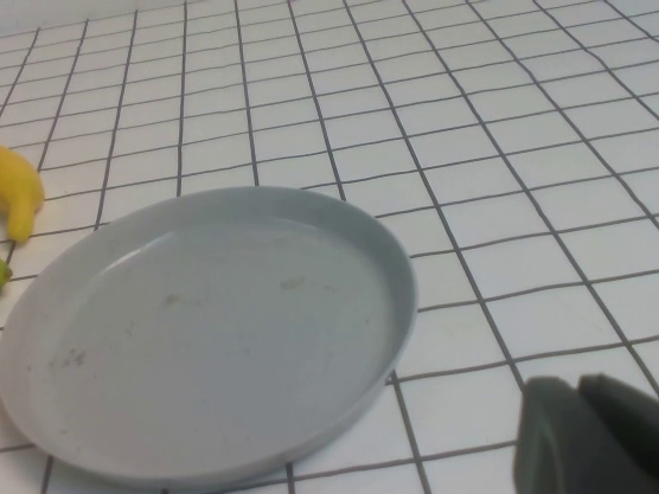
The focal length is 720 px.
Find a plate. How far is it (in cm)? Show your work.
Pixel: (218, 331)
Edges: (5, 407), (412, 271)
Size in pixels = √((412 − 5)² + (407 − 271)²) = 429 px
Actual size ≈ 18.7 cm
Distance = focal length × actual size / size in pixels = 720 × 18.7 / 429 = 31.4 cm
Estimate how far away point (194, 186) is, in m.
0.445
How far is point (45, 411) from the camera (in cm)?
31.5
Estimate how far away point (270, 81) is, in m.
0.542
